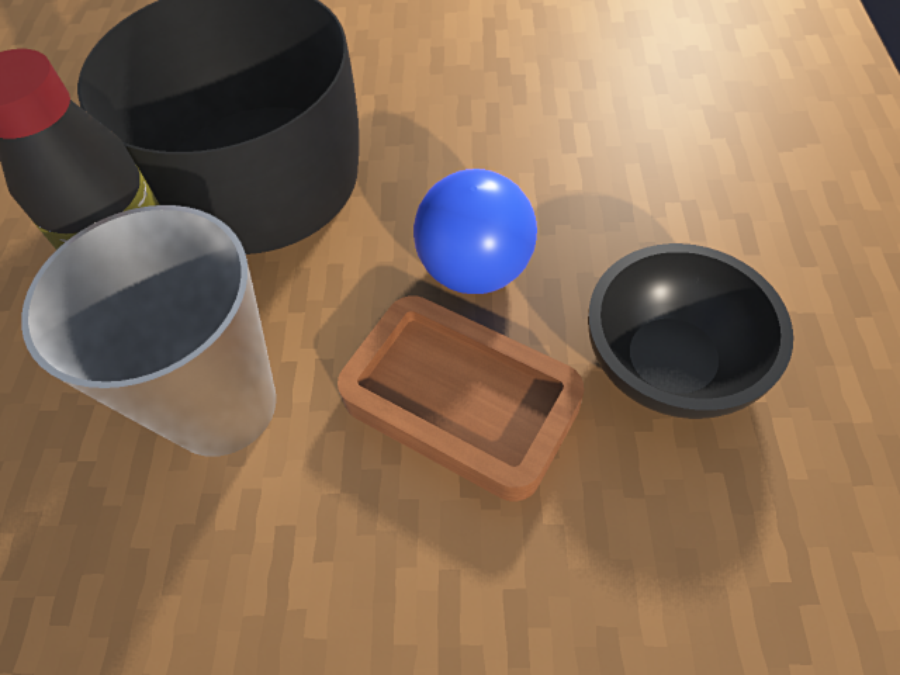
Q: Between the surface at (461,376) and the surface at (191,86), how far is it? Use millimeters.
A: Approximately 234 mm
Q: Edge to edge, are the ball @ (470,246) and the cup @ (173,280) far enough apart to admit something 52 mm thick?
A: Yes
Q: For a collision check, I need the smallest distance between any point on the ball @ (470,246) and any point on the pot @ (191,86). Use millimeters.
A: Approximately 49 mm
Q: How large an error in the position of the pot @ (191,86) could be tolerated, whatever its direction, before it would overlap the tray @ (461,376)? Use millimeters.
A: Approximately 69 mm
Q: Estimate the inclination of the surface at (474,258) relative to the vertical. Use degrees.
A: Approximately 26 deg
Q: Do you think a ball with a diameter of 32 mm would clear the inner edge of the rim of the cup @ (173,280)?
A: Yes
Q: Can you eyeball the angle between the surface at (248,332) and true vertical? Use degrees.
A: Approximately 9 deg
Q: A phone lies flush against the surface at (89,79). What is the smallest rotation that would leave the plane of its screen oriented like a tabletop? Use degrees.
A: Approximately 89 deg
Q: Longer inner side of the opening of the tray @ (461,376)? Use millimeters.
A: Approximately 78 mm
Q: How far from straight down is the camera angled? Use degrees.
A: Approximately 32 deg
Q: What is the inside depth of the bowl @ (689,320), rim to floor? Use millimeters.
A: Approximately 28 mm
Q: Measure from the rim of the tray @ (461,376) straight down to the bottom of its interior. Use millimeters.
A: Approximately 8 mm
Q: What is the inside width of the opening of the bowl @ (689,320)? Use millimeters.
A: Approximately 72 mm
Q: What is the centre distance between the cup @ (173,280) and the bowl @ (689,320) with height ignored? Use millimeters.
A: Approximately 202 mm
